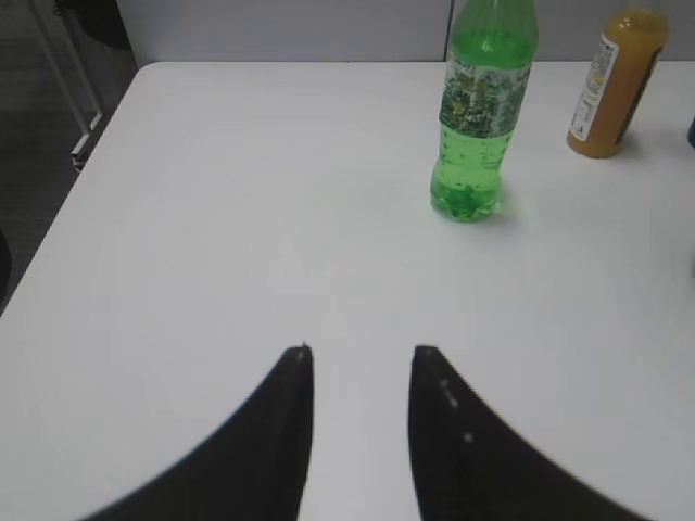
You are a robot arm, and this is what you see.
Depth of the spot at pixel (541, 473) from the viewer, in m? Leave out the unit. 0.071
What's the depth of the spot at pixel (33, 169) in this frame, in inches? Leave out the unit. 65.6
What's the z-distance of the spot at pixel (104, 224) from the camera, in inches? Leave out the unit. 19.1
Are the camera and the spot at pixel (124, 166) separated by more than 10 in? Yes.
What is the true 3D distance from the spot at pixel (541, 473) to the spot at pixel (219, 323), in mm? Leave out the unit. 369
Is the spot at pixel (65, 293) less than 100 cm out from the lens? Yes.
